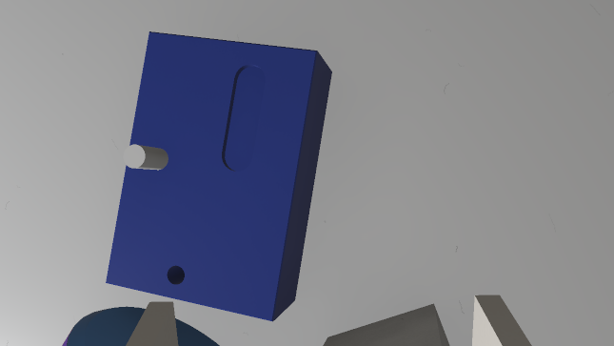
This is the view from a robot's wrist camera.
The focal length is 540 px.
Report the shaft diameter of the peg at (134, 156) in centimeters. 1
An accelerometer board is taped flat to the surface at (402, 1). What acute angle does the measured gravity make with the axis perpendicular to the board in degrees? 0
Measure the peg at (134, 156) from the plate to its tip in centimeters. 2
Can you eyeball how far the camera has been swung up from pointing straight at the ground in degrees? 11
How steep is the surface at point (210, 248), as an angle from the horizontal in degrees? 0
